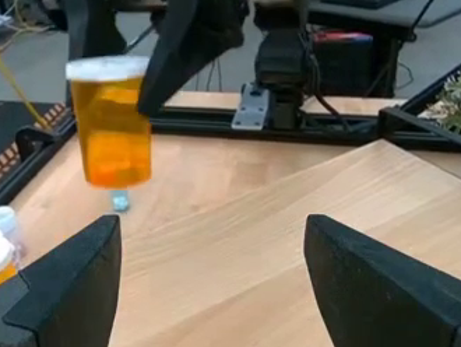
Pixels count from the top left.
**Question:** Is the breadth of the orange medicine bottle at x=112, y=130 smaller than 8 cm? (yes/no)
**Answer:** yes

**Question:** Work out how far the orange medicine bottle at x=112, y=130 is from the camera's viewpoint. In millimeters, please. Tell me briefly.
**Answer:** The range from the camera to the orange medicine bottle at x=112, y=130 is 236 mm.

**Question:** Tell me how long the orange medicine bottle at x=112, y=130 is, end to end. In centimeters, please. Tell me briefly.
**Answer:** The longest measurement of the orange medicine bottle at x=112, y=130 is around 6.9 cm.

